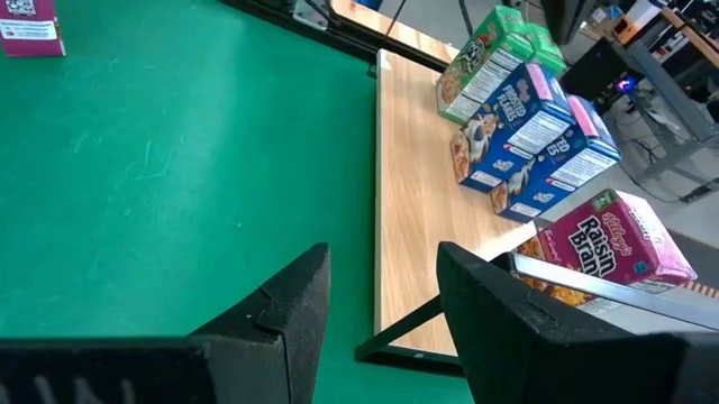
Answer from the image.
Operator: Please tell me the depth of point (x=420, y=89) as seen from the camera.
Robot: 48 cm
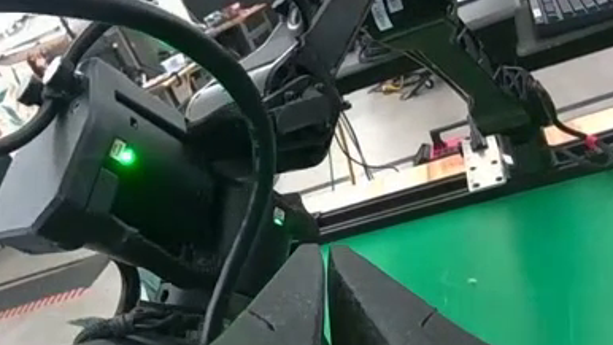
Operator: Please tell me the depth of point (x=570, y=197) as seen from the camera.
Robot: 64 cm
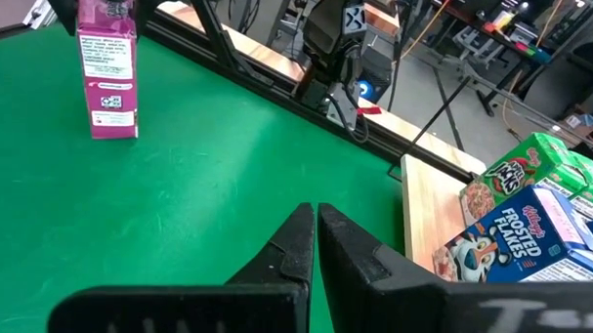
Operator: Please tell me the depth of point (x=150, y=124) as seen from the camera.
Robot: 37 cm
